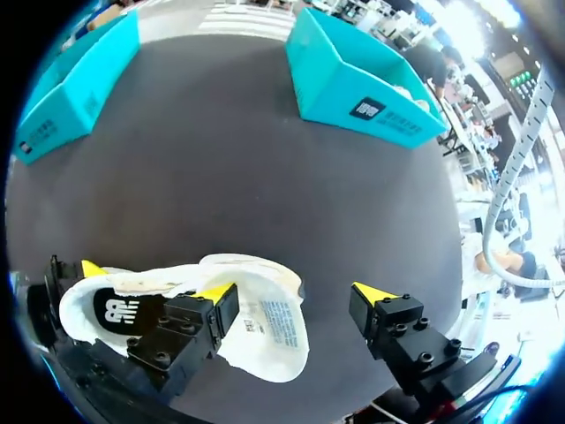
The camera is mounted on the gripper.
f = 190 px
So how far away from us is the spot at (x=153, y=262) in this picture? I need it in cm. 18 cm
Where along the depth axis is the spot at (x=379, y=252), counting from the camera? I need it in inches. 13 in
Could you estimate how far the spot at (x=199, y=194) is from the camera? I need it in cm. 22 cm
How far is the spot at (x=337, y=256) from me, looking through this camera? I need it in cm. 28 cm
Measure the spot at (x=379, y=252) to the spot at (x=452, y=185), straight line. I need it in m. 0.59 m
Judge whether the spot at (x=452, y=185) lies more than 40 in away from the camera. No
